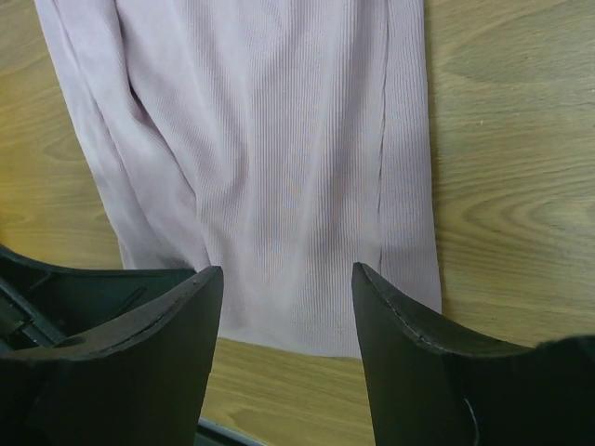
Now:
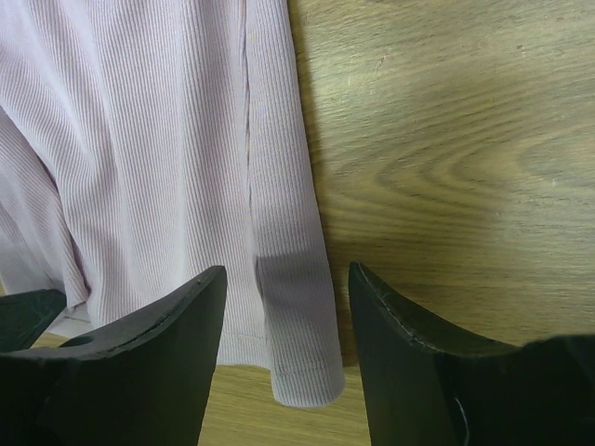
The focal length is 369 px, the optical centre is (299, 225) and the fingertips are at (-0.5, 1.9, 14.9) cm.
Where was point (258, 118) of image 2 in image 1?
[392, 144]
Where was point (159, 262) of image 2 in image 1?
[274, 261]
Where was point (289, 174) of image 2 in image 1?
[416, 193]
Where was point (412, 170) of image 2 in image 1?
[495, 211]
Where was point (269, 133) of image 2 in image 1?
[399, 157]
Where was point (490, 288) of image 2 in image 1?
[554, 313]
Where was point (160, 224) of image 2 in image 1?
[281, 230]
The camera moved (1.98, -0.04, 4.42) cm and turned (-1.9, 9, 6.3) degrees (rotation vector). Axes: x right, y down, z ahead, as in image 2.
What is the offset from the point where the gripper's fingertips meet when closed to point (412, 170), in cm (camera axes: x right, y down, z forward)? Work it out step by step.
In image 1: (495, 211)
Lens distortion: small
Corrected for the turn = (495, 211) rotated by (1.9, -9, -6.3) degrees = (423, 183)
Shift in y = 183 - 170 = 13 px
Pixels from centre = 183 - 225 = -42 px
Depth = (focal length * move down - pixels from centre * move ahead) / shift = (369 * (-0.04) - (-42) * 4.42) / 13 = (-14.76 - (-185.64)) / 13 = 170.88 / 13 = 13.1 cm
Right of the camera = (x - centre x) * depth / focal length = (412 - 299) * 13.1 / 369 = 4.0 cm
Down from the camera = (y - centre y) * depth / focal length = (170 - 225) * 13.1 / 369 = -2.0 cm
Offset = (right, down, depth) - fingertips = (4.0, -2.0, 13.1) - (-0.5, 1.9, 14.9) = (4.5, -3.9, -1.8) cm
Between the fingers? no
